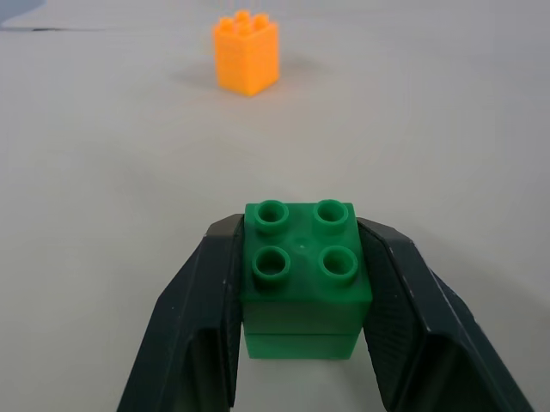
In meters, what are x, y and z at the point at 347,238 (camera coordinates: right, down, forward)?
(0.019, 0.008, 0.088)

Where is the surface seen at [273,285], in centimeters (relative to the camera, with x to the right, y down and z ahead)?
(0.0, 1.8, 7.8)

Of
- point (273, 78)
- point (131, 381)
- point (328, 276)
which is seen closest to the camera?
point (131, 381)

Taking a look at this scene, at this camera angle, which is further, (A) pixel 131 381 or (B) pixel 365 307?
(B) pixel 365 307

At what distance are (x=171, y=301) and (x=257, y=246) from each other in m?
0.028

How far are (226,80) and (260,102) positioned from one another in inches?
1.30

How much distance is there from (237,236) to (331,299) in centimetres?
2.6

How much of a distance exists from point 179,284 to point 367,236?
4.6cm

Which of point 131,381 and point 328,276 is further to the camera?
point 328,276

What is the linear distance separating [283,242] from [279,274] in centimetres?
1.2

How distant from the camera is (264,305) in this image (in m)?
0.078

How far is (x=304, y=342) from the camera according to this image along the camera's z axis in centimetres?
9.2

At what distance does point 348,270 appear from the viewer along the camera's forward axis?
0.081 m

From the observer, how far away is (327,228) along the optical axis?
86 millimetres

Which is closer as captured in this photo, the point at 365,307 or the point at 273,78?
the point at 365,307

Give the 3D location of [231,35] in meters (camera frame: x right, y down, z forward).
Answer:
(-0.027, -0.108, 0.211)

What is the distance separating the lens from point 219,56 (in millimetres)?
225

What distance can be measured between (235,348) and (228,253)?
0.019 m

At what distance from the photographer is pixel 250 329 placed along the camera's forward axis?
8.7 centimetres

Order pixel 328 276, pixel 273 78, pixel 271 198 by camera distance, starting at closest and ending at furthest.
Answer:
pixel 328 276, pixel 271 198, pixel 273 78

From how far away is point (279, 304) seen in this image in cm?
7.8

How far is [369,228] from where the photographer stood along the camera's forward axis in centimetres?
8.6

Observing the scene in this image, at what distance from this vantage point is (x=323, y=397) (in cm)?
8.3
